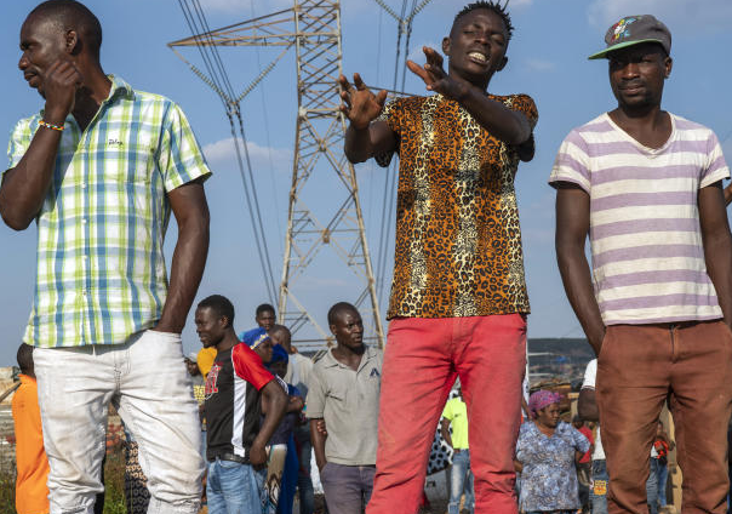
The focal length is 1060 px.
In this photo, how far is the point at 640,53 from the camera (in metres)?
4.45

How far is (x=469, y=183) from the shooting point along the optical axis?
14.0 feet

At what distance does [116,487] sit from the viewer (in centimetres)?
1048

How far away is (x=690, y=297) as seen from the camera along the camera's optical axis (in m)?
4.24

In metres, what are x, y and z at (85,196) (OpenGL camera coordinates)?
(-0.97, 0.21, -3.70)

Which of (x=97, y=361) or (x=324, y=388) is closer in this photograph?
(x=97, y=361)

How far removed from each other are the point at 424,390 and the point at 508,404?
1.07ft

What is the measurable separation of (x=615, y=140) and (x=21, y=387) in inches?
167

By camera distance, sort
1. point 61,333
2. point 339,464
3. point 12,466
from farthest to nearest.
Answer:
point 12,466 → point 339,464 → point 61,333

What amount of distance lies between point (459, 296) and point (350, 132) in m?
0.78

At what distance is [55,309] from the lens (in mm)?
3625

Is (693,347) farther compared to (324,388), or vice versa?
(324,388)

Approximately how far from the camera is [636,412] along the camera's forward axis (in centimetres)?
421

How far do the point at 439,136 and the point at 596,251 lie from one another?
0.81 meters

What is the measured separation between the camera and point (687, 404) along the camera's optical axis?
4.25 metres

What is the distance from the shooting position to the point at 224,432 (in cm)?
725

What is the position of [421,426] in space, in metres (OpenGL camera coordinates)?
(0.21, -0.65, -4.07)

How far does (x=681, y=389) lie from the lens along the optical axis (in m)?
4.24

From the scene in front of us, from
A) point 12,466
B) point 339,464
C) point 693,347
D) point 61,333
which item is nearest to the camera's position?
point 61,333

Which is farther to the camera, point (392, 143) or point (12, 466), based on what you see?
point (12, 466)

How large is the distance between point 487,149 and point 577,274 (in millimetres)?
619

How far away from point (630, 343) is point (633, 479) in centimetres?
54

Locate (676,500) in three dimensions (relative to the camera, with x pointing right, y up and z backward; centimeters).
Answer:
(322, -252, -1092)
